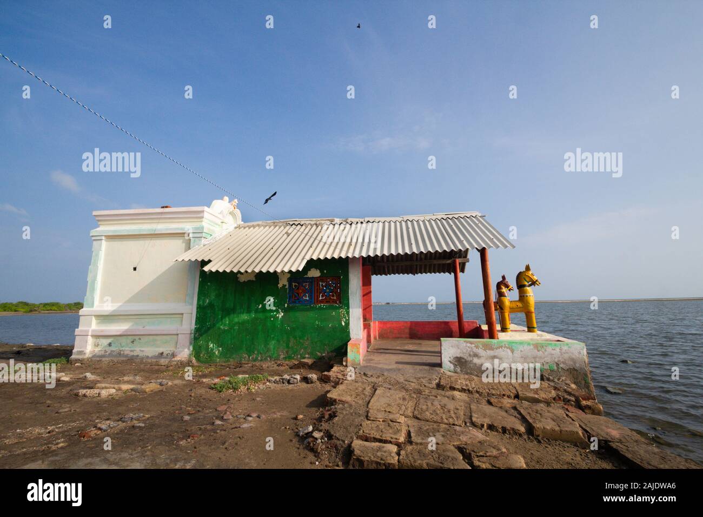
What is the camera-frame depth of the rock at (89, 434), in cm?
395.4
